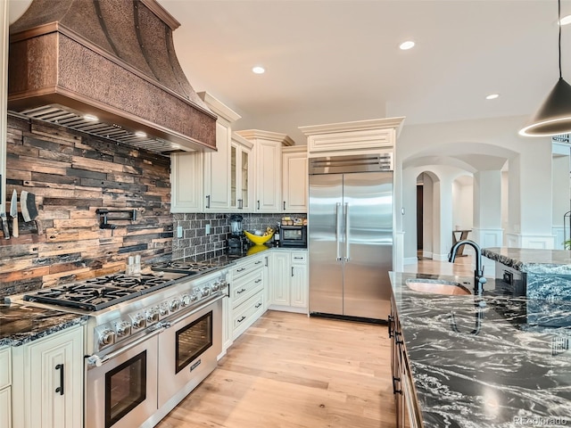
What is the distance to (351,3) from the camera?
2105mm

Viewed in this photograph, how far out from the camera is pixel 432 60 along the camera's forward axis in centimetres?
293

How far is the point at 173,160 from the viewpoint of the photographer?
282cm

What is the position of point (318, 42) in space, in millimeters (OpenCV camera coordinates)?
(297, -1569, 2594)

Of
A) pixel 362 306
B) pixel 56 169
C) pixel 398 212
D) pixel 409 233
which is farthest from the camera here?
pixel 409 233

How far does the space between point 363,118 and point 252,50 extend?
2141 millimetres

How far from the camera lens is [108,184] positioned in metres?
2.21

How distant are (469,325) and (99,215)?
2419mm

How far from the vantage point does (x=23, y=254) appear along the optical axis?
5.49 feet

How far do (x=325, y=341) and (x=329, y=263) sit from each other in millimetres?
988

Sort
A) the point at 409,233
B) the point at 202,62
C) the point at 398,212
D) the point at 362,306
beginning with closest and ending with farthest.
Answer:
the point at 202,62, the point at 362,306, the point at 398,212, the point at 409,233

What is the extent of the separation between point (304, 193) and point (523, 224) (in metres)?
3.65

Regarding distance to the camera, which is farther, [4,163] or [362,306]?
[362,306]

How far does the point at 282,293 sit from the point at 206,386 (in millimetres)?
1794

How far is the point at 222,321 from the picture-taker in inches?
104

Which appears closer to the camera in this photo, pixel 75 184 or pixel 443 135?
pixel 75 184

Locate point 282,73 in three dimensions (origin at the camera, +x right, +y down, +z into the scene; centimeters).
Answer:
(-4, -158, 319)

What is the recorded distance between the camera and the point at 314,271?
3846mm

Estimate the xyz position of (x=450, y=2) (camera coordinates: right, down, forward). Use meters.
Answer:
(1.22, -1.57, 2.11)

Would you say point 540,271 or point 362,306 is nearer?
point 540,271

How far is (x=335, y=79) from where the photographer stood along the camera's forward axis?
335 centimetres

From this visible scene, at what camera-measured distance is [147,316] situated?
1.74 m

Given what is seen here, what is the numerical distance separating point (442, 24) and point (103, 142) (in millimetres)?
2891
